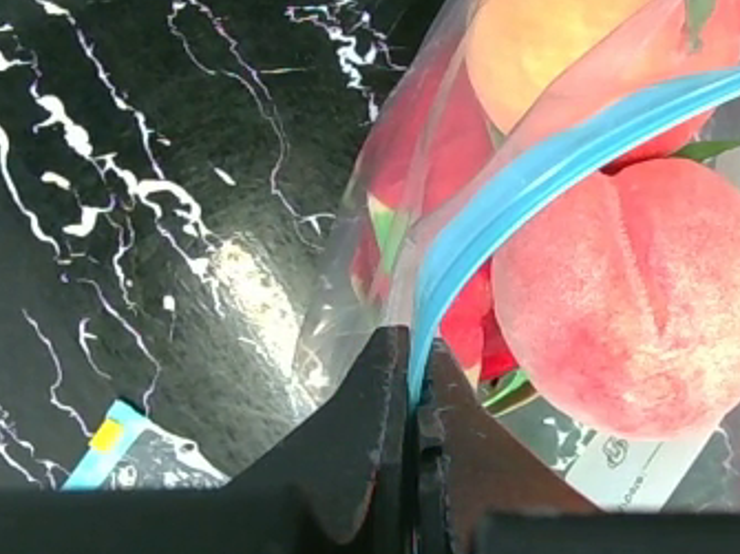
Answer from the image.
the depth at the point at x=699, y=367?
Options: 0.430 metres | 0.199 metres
0.199 metres

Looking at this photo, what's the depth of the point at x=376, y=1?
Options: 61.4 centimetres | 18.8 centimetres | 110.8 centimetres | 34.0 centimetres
34.0 centimetres

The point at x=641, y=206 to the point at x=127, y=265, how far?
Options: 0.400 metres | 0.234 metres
0.234 metres

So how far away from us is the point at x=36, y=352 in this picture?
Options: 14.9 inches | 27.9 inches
14.9 inches

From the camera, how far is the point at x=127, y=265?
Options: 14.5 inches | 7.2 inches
14.5 inches

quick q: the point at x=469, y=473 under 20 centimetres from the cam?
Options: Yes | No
Yes

